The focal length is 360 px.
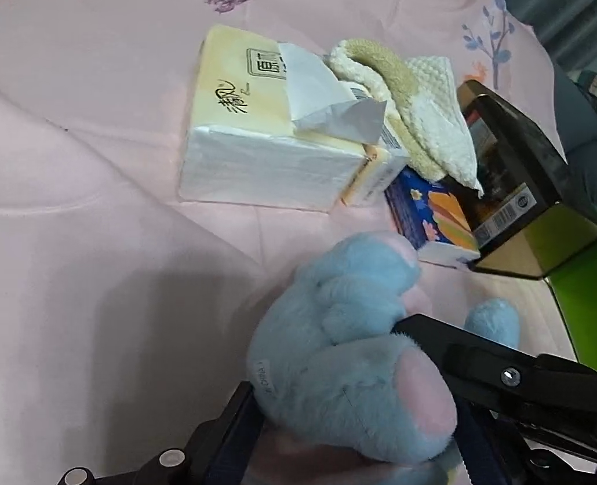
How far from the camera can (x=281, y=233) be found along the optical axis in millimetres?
190

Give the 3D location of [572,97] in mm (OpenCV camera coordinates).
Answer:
(723, -444, 719)

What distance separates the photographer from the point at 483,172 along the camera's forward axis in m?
0.241

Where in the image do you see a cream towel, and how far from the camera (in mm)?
(414, 101), 214 mm

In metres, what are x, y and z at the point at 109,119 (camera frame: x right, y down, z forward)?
(-0.116, -0.077, 0.188)

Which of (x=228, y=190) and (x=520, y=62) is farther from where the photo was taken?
(x=520, y=62)

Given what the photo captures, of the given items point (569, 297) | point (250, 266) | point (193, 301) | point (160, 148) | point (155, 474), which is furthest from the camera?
point (569, 297)

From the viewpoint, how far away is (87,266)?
13.5 centimetres

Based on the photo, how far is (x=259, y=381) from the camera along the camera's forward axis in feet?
0.337

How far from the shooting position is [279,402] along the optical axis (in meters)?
0.095

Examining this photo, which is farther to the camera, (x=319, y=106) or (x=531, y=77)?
(x=531, y=77)

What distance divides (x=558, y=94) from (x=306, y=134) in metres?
0.924

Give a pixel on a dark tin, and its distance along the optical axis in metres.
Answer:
(530, 188), 0.202 metres

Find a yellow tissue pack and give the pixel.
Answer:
(251, 130)

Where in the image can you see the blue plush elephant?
[349,350]

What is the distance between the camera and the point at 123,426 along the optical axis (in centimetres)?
10.7

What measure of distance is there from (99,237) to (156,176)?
0.049m

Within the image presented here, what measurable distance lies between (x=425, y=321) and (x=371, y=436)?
0.040 metres

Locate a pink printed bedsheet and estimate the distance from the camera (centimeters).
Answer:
(71, 258), 13.3 centimeters

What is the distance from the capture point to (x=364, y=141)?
0.587ft

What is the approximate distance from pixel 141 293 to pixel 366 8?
0.555 meters

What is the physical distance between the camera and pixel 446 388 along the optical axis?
0.252 ft
